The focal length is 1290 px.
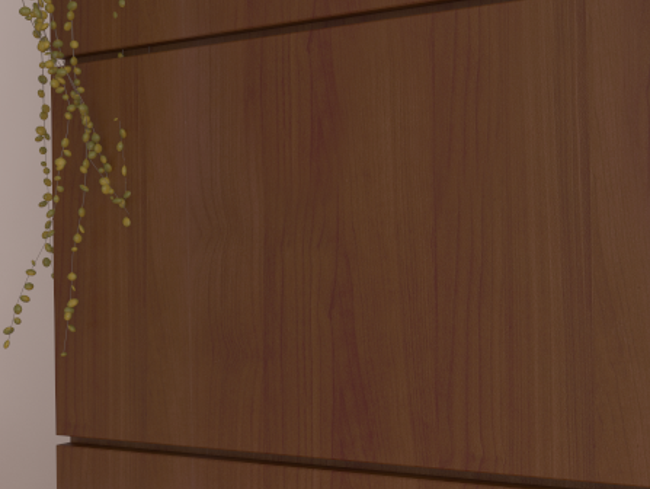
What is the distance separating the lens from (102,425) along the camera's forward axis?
53.9 inches

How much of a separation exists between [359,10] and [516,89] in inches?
7.2

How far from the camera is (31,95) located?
4116 millimetres

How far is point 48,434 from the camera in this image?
13.4 feet

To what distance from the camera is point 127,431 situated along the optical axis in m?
1.35

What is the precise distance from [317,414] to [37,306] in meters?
3.06

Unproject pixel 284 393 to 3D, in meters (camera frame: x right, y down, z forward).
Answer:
(-0.04, 0.14, 1.21)

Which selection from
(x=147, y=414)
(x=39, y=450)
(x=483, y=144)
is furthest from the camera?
(x=39, y=450)

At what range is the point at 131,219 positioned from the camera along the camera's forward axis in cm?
134

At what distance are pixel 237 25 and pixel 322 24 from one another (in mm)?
90

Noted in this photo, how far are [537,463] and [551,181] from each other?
23 cm

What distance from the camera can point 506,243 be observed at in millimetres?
1058

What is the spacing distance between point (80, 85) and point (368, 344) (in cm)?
45

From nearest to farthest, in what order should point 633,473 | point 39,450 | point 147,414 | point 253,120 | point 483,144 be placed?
point 633,473 → point 483,144 → point 253,120 → point 147,414 → point 39,450

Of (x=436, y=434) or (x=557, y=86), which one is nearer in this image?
(x=557, y=86)

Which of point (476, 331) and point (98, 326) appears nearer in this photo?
point (476, 331)

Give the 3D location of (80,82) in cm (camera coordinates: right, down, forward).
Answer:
(-26, -17, 138)

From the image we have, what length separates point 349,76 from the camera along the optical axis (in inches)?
45.6

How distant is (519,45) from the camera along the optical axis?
1.04 m

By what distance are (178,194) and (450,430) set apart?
14.9 inches

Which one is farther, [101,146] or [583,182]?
[101,146]

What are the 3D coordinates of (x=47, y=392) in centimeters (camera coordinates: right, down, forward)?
(-84, 44, 409)

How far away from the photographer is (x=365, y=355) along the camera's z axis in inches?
45.4
